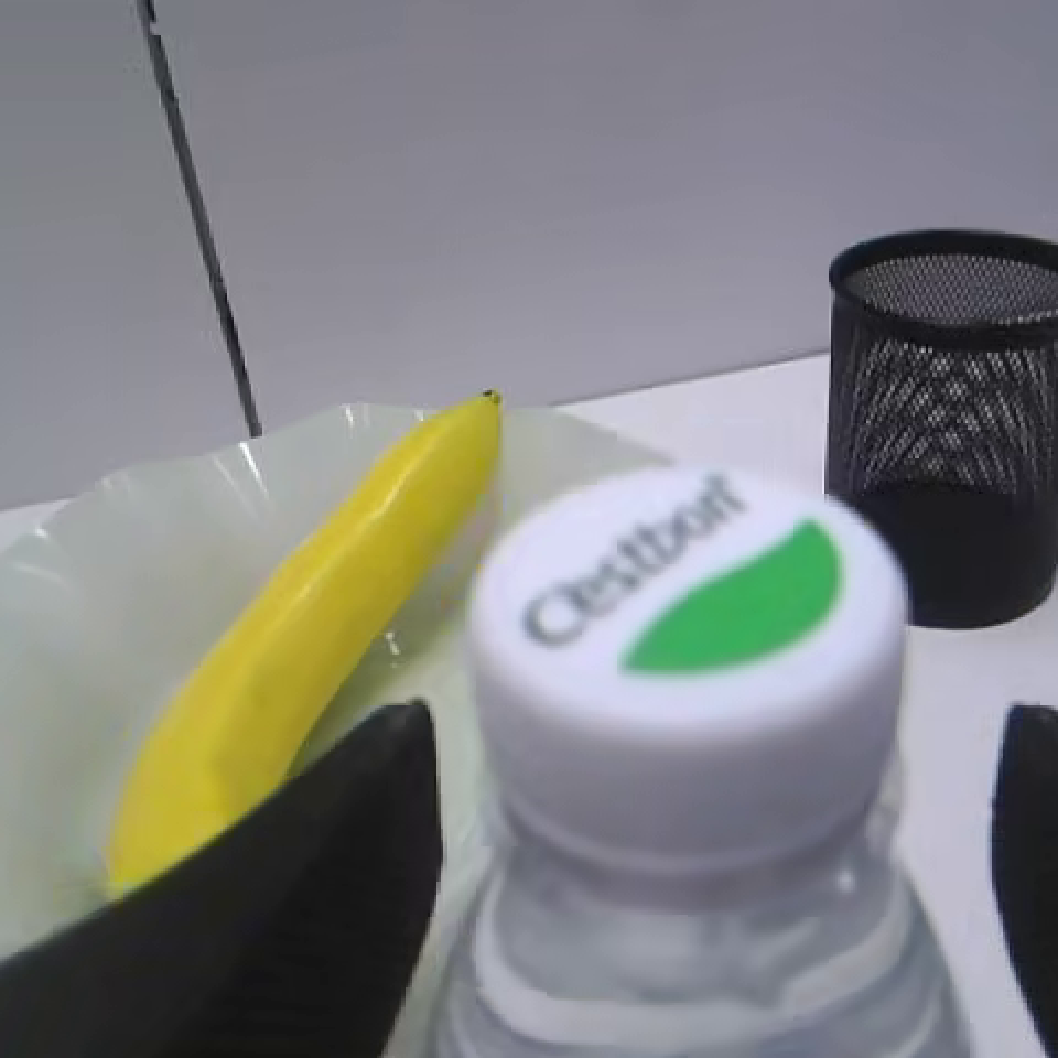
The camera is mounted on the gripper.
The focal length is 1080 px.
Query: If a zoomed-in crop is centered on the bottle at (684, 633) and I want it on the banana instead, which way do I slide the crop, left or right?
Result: left
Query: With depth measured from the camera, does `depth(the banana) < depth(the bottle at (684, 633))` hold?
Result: no
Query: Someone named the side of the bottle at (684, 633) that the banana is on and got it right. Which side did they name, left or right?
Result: left
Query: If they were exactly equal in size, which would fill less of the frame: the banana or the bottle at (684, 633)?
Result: the banana
